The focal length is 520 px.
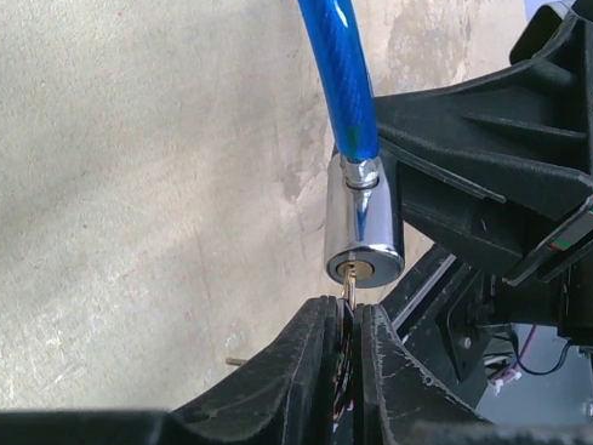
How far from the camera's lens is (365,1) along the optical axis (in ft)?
1.120

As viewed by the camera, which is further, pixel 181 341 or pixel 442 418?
pixel 181 341

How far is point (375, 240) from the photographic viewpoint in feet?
0.494

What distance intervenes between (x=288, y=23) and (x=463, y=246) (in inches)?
6.44

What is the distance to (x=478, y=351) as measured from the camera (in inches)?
17.44

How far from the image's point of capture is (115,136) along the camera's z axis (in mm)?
218

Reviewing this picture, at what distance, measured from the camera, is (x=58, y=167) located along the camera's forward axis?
0.202m

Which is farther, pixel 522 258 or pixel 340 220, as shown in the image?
pixel 522 258

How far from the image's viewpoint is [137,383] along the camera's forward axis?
0.735 ft

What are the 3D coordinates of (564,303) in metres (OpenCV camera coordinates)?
(0.219, 0.066, 0.396)

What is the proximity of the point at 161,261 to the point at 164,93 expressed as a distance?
7.1 cm

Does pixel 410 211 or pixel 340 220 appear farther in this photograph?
pixel 410 211

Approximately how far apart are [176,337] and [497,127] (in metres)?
0.161

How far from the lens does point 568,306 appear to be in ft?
1.277

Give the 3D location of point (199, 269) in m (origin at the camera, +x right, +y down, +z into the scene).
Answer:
(-0.043, 0.022, 0.246)

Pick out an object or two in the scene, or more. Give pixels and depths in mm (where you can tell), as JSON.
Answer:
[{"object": "cylinder", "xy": [365, 229], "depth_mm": 152}, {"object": "key", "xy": [352, 292]}]

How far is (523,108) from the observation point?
7.41 inches

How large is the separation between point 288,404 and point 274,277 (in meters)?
0.205
